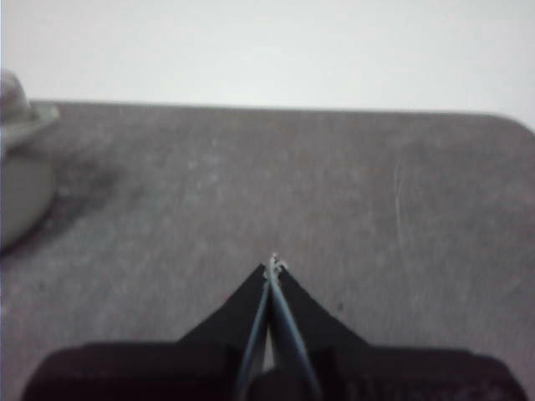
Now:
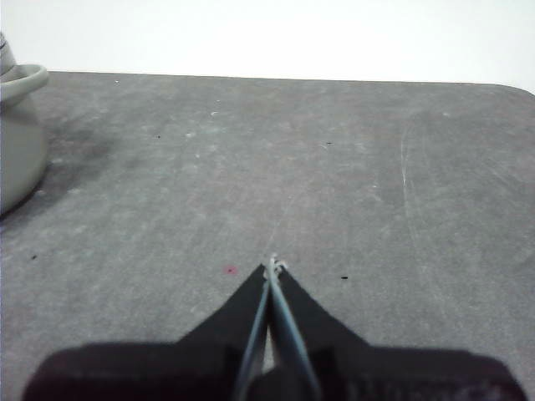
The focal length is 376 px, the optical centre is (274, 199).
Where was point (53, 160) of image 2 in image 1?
[61, 192]
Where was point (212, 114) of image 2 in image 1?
[213, 144]
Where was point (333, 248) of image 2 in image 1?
[329, 276]
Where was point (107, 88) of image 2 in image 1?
[112, 120]
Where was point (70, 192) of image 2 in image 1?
[77, 223]
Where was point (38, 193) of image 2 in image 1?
[46, 224]
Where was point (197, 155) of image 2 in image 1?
[199, 185]
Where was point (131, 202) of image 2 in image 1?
[135, 232]
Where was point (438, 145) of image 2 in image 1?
[430, 175]
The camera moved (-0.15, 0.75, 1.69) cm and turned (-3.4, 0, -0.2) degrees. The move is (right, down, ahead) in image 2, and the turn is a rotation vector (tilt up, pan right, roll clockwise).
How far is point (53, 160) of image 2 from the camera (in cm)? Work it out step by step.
Same point in image 1: (61, 192)
Lens distortion: small
Corrected for the turn = (61, 192) rotated by (3.4, 0, 0.2) degrees = (60, 169)
Disparity in y = 169 - 160 = 9 px, too small to triangulate
Depth ~ 43.3 cm
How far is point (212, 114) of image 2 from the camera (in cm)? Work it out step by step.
Same point in image 1: (213, 144)
Lens distortion: small
Corrected for the turn = (213, 144) rotated by (3.4, 0, 0.2) degrees = (213, 121)
Disparity in y = 121 - 114 = 7 px, too small to triangulate
Depth ~ 56.2 cm
